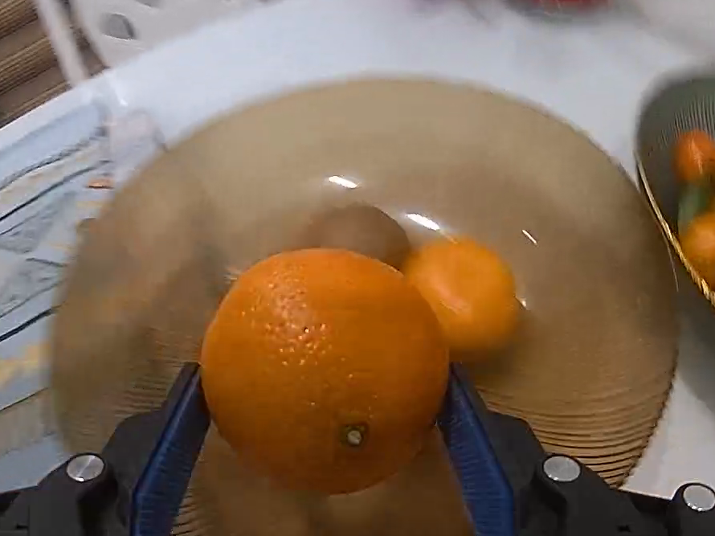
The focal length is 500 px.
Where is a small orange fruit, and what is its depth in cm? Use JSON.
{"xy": [322, 355], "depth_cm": 9.8}
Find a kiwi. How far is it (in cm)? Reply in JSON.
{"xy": [358, 228], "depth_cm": 23.4}
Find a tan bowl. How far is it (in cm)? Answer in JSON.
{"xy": [474, 162], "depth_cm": 26.7}
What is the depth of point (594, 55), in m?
0.399
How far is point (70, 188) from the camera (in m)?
0.360
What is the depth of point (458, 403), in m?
0.101
